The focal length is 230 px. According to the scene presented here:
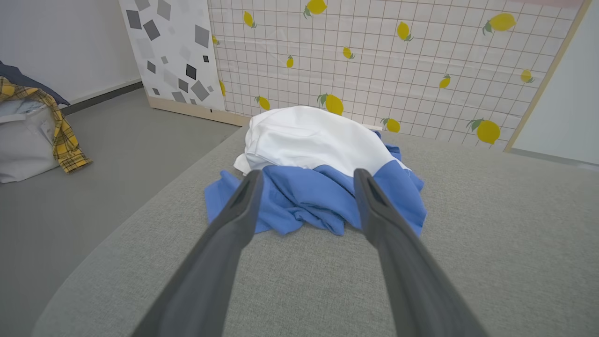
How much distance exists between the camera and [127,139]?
1.12 meters

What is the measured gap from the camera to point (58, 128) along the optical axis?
35.43 inches

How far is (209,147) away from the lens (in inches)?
41.56

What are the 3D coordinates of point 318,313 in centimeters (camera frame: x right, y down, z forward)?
(1.8, 12.8, 18.8)

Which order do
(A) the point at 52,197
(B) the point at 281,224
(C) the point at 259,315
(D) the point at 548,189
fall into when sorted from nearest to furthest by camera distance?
(C) the point at 259,315 < (B) the point at 281,224 < (D) the point at 548,189 < (A) the point at 52,197

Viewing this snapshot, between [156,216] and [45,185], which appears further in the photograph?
[45,185]

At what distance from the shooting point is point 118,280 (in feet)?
0.70

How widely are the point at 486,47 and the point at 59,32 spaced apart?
1942 mm

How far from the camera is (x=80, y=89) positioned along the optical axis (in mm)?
1340

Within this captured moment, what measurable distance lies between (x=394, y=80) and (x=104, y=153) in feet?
4.17

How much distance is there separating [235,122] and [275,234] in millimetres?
1022

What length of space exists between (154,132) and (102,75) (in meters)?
0.68

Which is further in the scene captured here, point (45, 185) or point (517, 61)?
point (45, 185)

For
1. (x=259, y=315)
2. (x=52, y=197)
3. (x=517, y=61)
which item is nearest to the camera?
(x=259, y=315)

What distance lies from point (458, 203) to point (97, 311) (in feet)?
1.30

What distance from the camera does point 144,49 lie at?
1145 mm

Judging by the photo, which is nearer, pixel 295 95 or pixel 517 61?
pixel 517 61

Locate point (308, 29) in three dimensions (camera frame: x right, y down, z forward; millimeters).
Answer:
(41, -477, 845)

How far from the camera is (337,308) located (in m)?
0.19

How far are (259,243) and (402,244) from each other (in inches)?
7.77

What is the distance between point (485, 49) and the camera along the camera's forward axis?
692 millimetres

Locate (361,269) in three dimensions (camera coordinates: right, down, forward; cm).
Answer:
(6.2, 10.6, 21.8)

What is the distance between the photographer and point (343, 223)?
256mm
